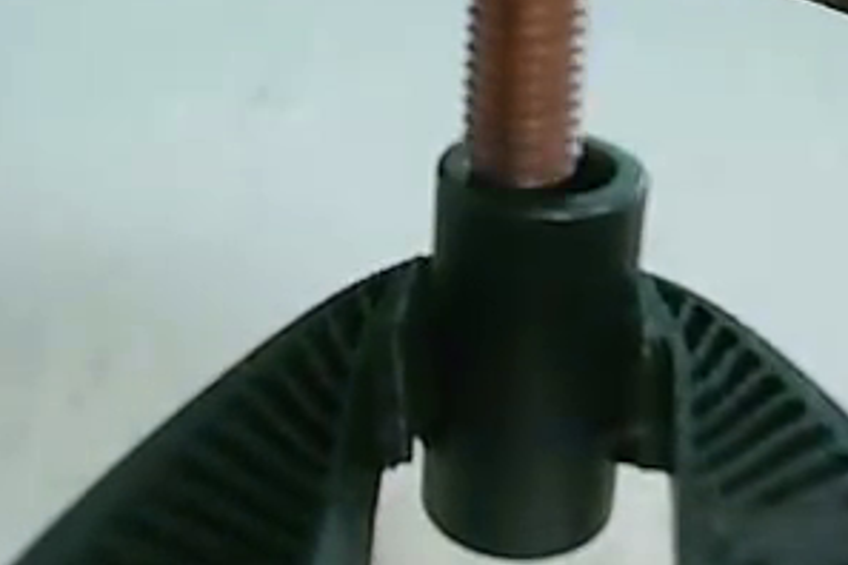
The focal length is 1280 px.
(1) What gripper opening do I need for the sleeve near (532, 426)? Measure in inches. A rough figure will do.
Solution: It's about 1 in across.
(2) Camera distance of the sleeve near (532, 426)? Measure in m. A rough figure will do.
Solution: Around 0.12 m.
